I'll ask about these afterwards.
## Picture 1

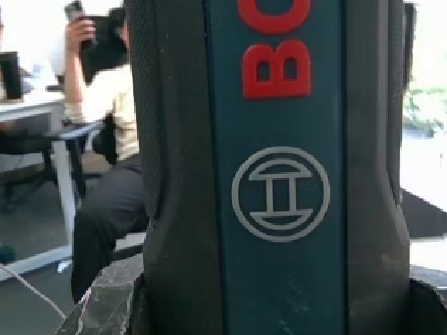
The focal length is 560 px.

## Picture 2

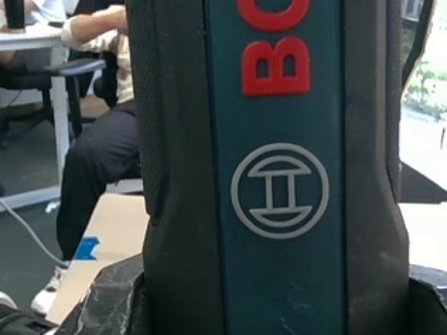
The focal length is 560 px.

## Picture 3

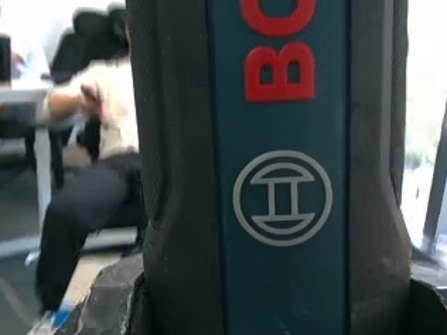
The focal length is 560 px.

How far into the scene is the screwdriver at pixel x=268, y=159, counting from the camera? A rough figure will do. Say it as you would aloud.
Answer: sixty-six millimetres
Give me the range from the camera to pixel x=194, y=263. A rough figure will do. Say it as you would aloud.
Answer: seventy millimetres
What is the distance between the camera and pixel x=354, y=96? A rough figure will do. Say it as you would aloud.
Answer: sixty-five millimetres
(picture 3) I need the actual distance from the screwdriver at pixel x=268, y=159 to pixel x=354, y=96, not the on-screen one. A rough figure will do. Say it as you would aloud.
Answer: twelve millimetres
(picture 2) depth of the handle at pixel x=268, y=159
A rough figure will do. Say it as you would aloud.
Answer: sixty-seven millimetres
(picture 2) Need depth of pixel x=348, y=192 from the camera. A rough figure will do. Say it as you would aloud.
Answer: sixty-eight millimetres
